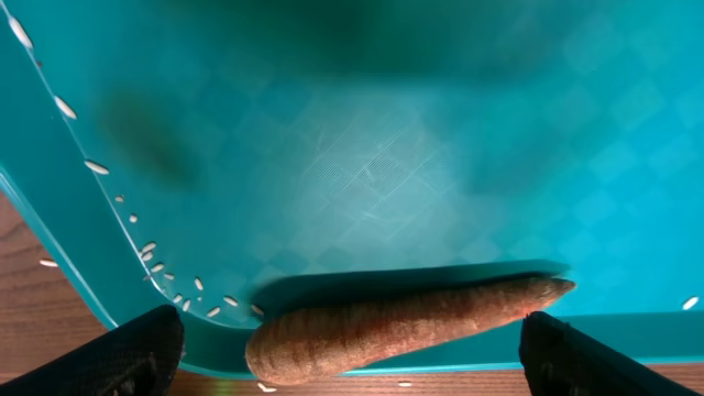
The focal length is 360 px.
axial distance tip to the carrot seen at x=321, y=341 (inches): 1
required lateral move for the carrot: left
